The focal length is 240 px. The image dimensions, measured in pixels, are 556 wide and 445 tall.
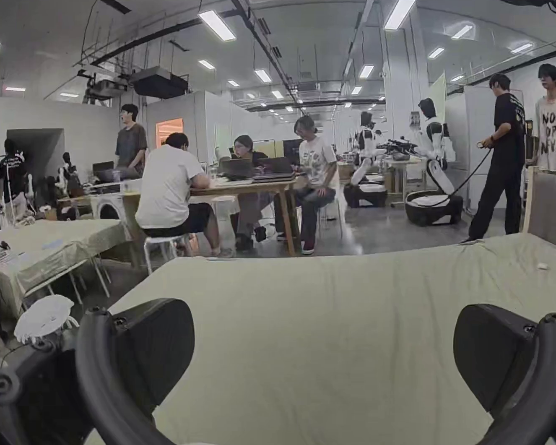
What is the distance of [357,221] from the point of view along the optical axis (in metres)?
3.043

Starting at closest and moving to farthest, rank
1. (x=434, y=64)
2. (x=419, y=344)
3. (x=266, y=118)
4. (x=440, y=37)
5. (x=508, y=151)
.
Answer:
(x=419, y=344)
(x=508, y=151)
(x=440, y=37)
(x=434, y=64)
(x=266, y=118)

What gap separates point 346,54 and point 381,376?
8.628 metres

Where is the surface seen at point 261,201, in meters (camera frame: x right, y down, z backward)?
(-0.180, -0.221, -2.560)

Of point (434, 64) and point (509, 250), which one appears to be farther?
point (434, 64)

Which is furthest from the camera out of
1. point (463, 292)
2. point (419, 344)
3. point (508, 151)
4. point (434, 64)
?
point (434, 64)

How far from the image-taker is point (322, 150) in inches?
88.24

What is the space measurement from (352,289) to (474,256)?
59.3cm

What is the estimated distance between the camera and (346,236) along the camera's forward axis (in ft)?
8.536

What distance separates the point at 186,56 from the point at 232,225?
6.878m

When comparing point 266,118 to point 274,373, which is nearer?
point 274,373

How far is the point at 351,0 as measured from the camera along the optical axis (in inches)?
155.72

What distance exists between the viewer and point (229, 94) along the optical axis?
25.238 ft

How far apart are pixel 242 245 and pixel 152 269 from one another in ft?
3.516

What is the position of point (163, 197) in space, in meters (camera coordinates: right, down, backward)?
(-0.819, -0.152, -1.595)

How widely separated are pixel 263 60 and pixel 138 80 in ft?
12.800

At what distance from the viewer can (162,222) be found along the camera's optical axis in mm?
1605

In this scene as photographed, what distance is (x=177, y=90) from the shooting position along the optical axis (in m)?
6.040

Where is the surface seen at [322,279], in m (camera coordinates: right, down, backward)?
(0.166, 0.225, -0.906)

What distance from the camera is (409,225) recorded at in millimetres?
2572

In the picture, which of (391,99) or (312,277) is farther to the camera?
(391,99)

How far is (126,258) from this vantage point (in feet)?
6.168

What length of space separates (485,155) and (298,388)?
3.357 metres
